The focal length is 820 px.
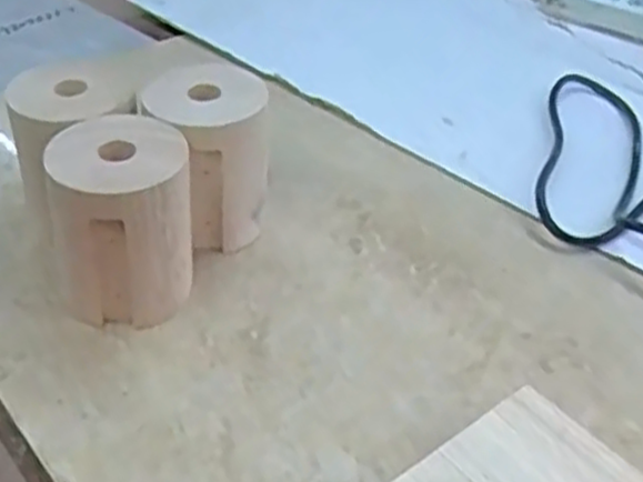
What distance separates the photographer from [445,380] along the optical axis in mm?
464

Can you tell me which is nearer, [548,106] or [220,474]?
[220,474]

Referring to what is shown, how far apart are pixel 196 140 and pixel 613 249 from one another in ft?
0.927

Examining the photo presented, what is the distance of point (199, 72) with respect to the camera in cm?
49.5

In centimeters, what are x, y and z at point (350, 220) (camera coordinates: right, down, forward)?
(1.9, -1.4, 56.7)

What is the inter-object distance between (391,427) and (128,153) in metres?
0.203

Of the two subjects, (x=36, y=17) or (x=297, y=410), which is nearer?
(x=297, y=410)

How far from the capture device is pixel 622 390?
0.470 meters

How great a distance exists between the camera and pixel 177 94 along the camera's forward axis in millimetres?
490

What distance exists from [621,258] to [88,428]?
0.350 meters

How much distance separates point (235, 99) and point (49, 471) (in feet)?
0.766

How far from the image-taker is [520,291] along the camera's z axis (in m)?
0.519

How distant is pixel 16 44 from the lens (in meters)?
0.791

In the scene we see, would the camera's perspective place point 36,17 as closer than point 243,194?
No

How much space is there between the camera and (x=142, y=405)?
0.436m

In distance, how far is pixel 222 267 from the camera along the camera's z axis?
519 mm

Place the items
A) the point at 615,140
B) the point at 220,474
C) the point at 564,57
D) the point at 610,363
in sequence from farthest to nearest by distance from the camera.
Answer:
the point at 564,57
the point at 615,140
the point at 610,363
the point at 220,474

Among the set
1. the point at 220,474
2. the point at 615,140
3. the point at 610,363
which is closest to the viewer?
the point at 220,474

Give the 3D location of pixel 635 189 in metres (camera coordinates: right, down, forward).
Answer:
(0.218, -0.037, 0.590)

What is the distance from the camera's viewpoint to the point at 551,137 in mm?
631

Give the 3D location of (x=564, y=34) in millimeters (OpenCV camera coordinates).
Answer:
(224, -191, 767)

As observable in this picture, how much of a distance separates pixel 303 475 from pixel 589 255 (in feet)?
0.826

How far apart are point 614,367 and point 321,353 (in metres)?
0.165
